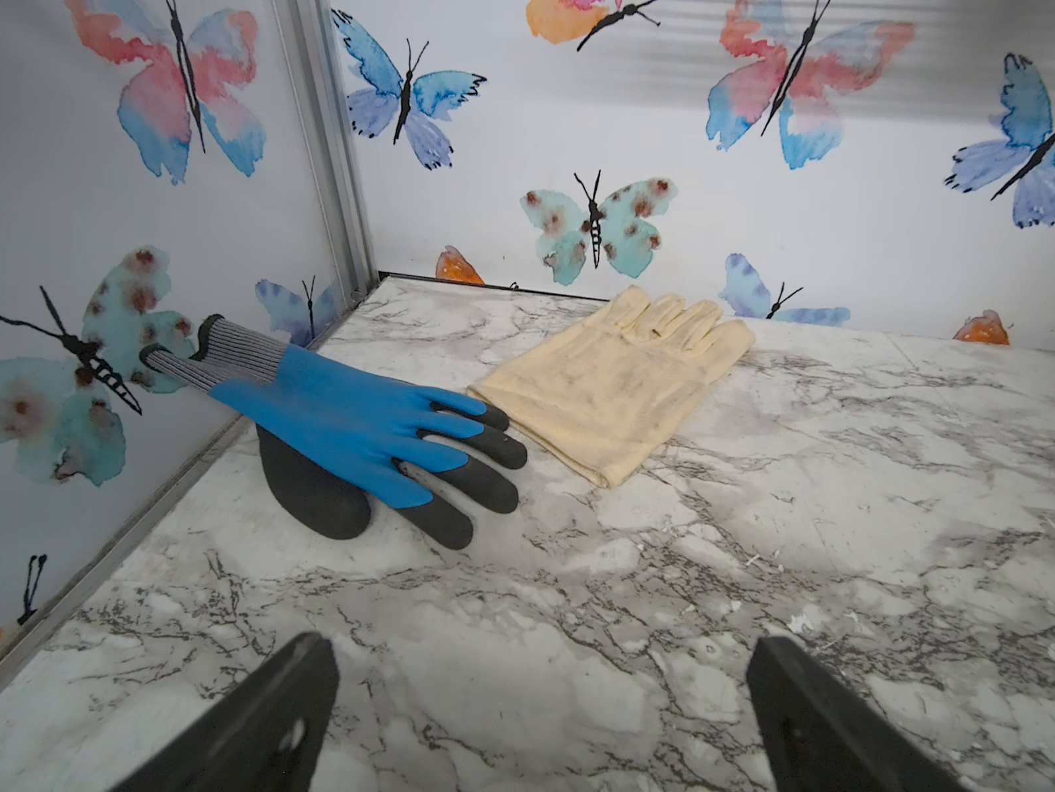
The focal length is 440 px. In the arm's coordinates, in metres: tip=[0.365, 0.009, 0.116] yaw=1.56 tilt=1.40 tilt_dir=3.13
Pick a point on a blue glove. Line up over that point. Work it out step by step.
Blue glove: pixel (347, 426)
Going straight down, the gripper lands: below the picture
Gap right in the picture ≈ -0.113 m
Gap up in the picture ≈ 0.159 m
Picture right, in the arm's axes = (cos(yaw), sin(yaw)) = (cos(1.56), sin(1.56)) = (0.011, 1.000)
Picture up, in the arm's axes = (-sin(yaw), cos(yaw)) = (-1.000, 0.011)
Move = gap right × picture right + gap up × picture up = -0.113 × (0.011, 1.000) + 0.159 × (-1.000, 0.011) = (-0.160, -0.111) m
Target = tip + move = (0.365, 0.009) + (-0.160, -0.111) = (0.205, -0.102) m
Length of the move = √((-0.160)² + (-0.111)²) = 0.195 m
Lined up to begin with (within 0.02 m)? 0.195 ≥ 0.02, so no
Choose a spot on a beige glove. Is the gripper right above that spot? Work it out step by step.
Beige glove: pixel (621, 371)
Going straight down, the gripper lands: below the picture
Gap right in the picture ≈ 0.068 m
Gap up in the picture ≈ 0.254 m
Picture right, in the arm's axes = (cos(yaw), sin(yaw)) = (cos(1.56), sin(1.56)) = (0.011, 1.000)
Picture up, in the arm's axes = (-sin(yaw), cos(yaw)) = (-1.000, 0.011)
Move = gap right × picture right + gap up × picture up = 0.068 × (0.011, 1.000) + 0.254 × (-1.000, 0.011) = (-0.253, 0.071) m
Target = tip + move = (0.365, 0.009) + (-0.253, 0.071) = (0.112, 0.080) m
Length of the move = √((-0.253)² + 0.071²) = 0.263 m
Lined up (within 0.02 m)? 0.263 ≥ 0.02, so no
